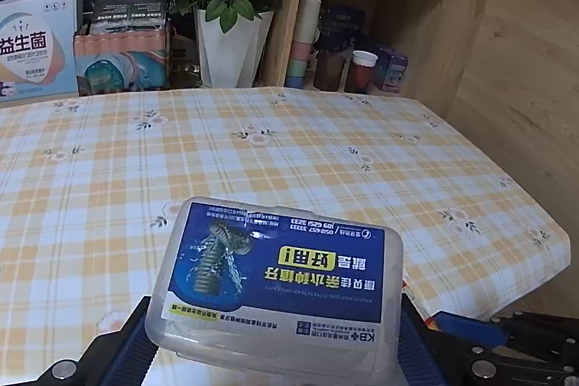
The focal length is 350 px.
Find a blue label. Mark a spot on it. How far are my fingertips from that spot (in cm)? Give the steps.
Where the fingertips would meet: at (271, 296), depth ≈ 13.1 cm
Blue label: at (238, 259), depth ≈ 10.5 cm
Ahead = object depth - fingertip depth = 10.5 - 13.1 = -2.6 cm
Right of the fingertips ≈ -1.0 cm
Down from the fingertips ≈ -1.8 cm
Distance = √(ahead² + right² + down²) = √((-2.6)² + (-1.0)² + (-1.8)²) = 3.3 cm
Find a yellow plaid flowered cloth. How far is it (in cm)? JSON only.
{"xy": [20, 235], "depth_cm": 32.3}
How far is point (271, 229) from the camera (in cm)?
11.0
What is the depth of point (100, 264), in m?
0.320
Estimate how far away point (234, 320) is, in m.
0.097
